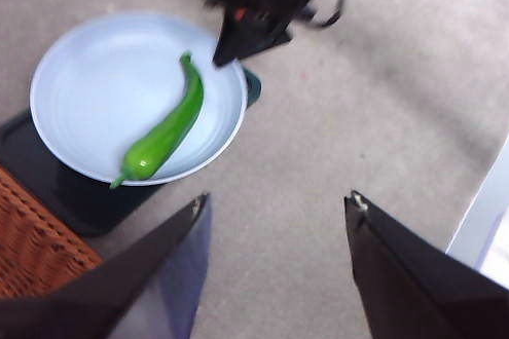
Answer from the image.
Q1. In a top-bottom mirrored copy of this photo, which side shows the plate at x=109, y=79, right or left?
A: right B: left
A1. B

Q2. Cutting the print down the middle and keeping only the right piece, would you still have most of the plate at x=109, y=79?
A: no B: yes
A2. A

